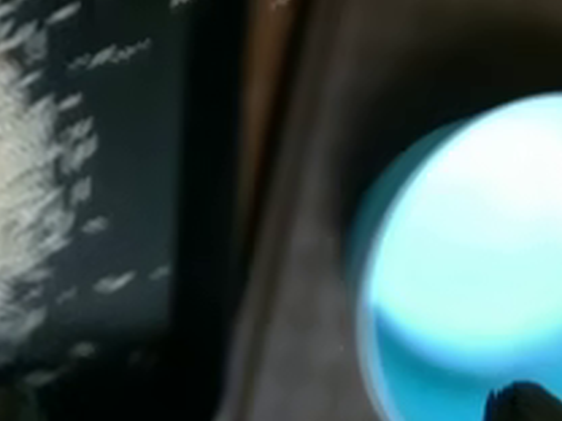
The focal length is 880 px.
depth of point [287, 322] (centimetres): 29
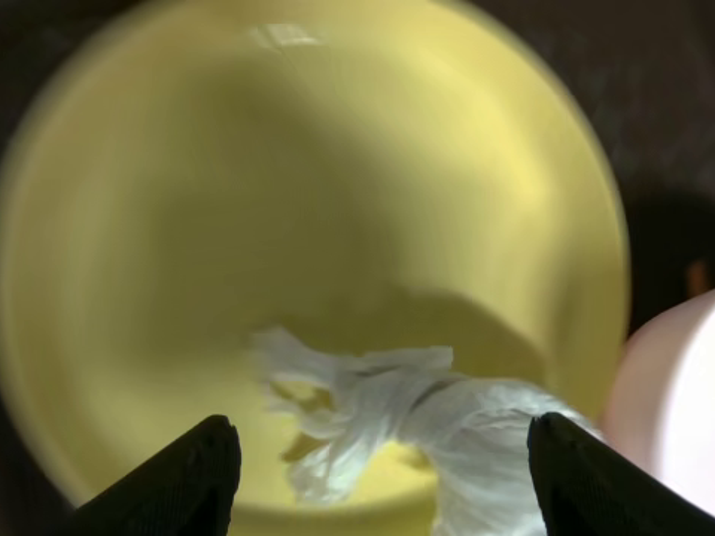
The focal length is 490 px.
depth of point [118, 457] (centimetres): 14
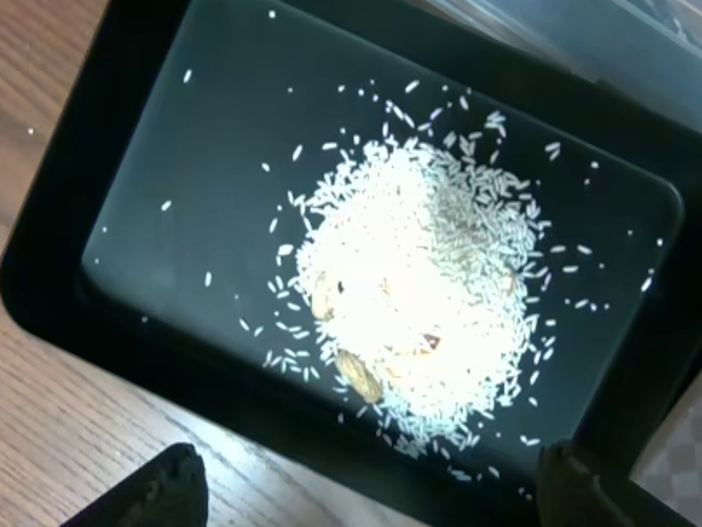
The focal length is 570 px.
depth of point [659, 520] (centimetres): 6
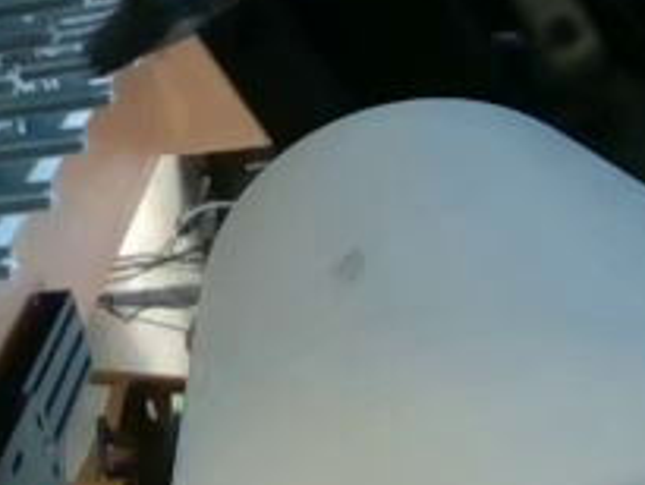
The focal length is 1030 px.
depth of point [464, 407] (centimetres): 7
